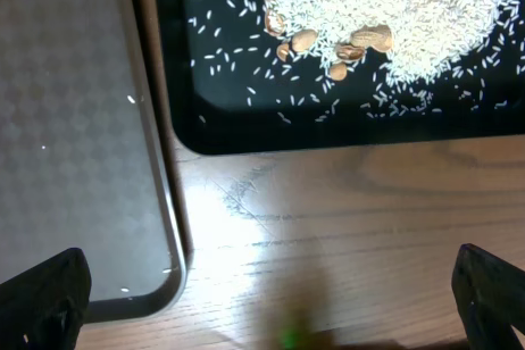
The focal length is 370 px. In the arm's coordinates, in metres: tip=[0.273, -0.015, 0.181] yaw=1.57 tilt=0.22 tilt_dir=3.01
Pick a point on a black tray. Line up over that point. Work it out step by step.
Black tray: pixel (219, 126)
Spot straight below the gripper: (258, 143)
Gap right in the picture ≈ -0.029 m
Gap up in the picture ≈ 0.008 m
Picture right, in the arm's axes = (cos(yaw), sin(yaw)) = (cos(1.57), sin(1.57)) = (0.001, 1.000)
Picture up, in the arm's axes = (-sin(yaw), cos(yaw)) = (-1.000, 0.001)
Move = gap right × picture right + gap up × picture up = -0.029 × (0.001, 1.000) + 0.008 × (-1.000, 0.001) = (-0.008, -0.029) m
Target = tip + move = (0.273, -0.015) + (-0.008, -0.029) = (0.265, -0.044) m
Distance to move = √((-0.008)² + (-0.029)²) = 0.030 m
Lined up before the move (within 0.02 m)? 0.030 ≥ 0.02, so no
